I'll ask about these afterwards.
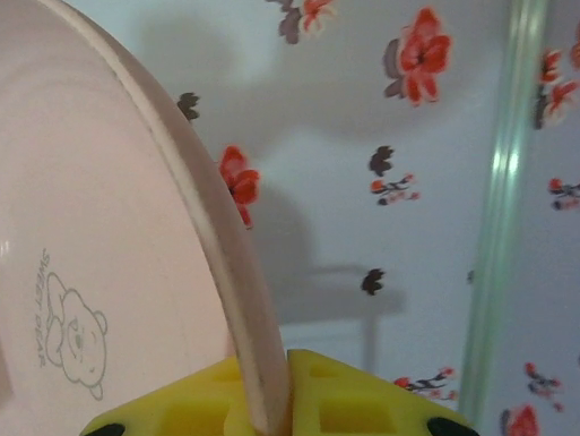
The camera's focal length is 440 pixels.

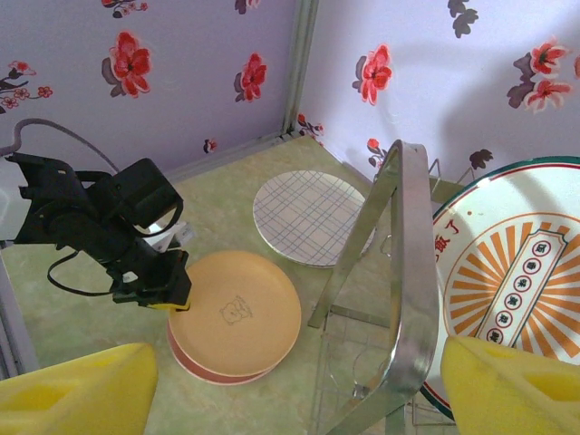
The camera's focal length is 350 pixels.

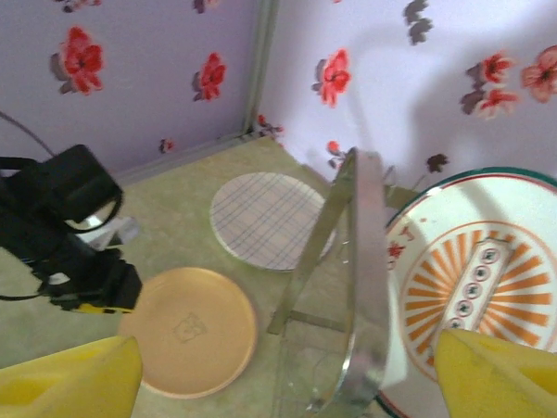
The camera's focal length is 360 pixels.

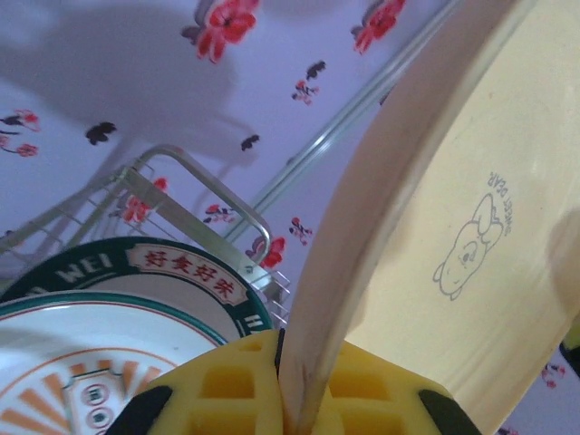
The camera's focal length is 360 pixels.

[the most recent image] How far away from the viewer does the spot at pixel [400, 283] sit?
Along the camera's viewing axis, the spot at pixel [400, 283] is 11.6 cm out.
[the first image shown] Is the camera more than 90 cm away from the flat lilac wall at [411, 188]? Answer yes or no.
No
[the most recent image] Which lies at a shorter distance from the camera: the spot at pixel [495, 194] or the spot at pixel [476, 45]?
Between the spot at pixel [476, 45] and the spot at pixel [495, 194], the nearer to the camera turns out to be the spot at pixel [476, 45].
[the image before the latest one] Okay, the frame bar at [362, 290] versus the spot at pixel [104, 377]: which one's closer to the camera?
Measured from the camera, the closer of the frame bar at [362, 290] and the spot at pixel [104, 377] is the spot at pixel [104, 377].
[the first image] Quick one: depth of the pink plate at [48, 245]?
Measured from the camera, the pink plate at [48, 245] is 15.6 cm away.
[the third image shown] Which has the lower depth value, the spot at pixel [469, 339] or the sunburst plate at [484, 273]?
Of the spot at pixel [469, 339] and the sunburst plate at [484, 273], nearest the camera position is the spot at pixel [469, 339].
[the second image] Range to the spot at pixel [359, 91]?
Seen from the camera, the spot at pixel [359, 91] lies at a depth of 74.8 cm.
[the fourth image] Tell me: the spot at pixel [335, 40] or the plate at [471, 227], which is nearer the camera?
Between the plate at [471, 227] and the spot at pixel [335, 40], the nearer to the camera turns out to be the plate at [471, 227].
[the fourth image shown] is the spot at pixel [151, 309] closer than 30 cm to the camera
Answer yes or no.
Yes
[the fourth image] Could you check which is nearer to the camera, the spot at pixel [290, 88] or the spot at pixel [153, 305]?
Between the spot at pixel [290, 88] and the spot at pixel [153, 305], the one that comes first in depth is the spot at pixel [153, 305].
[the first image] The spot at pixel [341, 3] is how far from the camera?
The estimated depth of the spot at pixel [341, 3] from the camera is 53.4 cm.
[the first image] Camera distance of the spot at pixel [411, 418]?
The z-distance from the camera to the spot at pixel [411, 418] is 6.6 cm.
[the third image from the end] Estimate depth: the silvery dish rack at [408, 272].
The estimated depth of the silvery dish rack at [408, 272] from the camera is 19.1 cm.
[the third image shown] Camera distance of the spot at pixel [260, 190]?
The spot at pixel [260, 190] lies at roughly 78.2 cm from the camera.
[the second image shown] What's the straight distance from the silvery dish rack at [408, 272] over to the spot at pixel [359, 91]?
Measured in 3D, the distance from the silvery dish rack at [408, 272] to the spot at pixel [359, 91] is 63.7 cm.
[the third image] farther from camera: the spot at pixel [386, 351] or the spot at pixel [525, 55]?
Of the spot at pixel [386, 351] and the spot at pixel [525, 55], the one with the larger depth is the spot at pixel [525, 55].
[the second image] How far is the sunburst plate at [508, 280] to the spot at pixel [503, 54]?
The actual distance between the sunburst plate at [508, 280] and the spot at pixel [503, 54] is close to 43.2 cm.
